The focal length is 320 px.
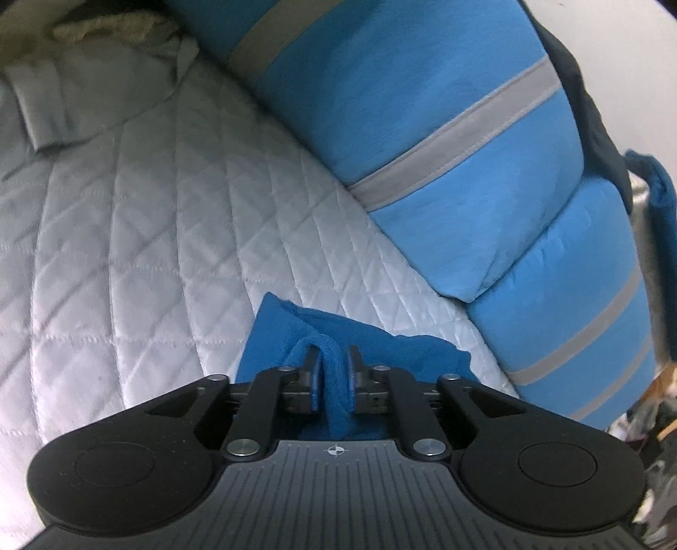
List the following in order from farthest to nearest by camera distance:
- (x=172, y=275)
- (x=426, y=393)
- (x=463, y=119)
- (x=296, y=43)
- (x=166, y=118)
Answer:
1. (x=463, y=119)
2. (x=296, y=43)
3. (x=166, y=118)
4. (x=172, y=275)
5. (x=426, y=393)

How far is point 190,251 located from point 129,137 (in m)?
0.099

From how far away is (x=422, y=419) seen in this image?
0.073m

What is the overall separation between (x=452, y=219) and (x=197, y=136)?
264 mm

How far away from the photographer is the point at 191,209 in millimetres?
185

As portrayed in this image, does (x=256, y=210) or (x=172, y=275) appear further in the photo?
(x=256, y=210)

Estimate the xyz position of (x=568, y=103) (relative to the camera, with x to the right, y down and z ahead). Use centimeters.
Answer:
(29.4, -22.7, 26.6)

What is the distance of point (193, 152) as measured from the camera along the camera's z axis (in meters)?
0.206

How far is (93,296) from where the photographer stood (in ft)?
0.385

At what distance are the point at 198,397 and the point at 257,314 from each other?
0.096m

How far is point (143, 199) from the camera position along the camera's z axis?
160mm

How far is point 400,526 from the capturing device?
40 mm

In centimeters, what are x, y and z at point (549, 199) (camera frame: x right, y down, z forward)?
(26.3, -10.3, 31.4)

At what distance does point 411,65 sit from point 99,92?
267 millimetres

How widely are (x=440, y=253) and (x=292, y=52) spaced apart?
0.876 ft

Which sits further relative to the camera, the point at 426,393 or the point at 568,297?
the point at 568,297

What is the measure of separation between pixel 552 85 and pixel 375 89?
22.4 cm

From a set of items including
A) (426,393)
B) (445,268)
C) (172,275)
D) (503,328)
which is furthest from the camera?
(503,328)

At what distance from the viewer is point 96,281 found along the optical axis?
12.1 cm

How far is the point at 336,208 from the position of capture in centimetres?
31.3

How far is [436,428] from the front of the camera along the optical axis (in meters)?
0.068

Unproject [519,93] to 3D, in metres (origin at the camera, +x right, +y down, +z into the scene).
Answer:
(0.197, -0.203, 0.250)

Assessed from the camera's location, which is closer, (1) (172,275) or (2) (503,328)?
(1) (172,275)
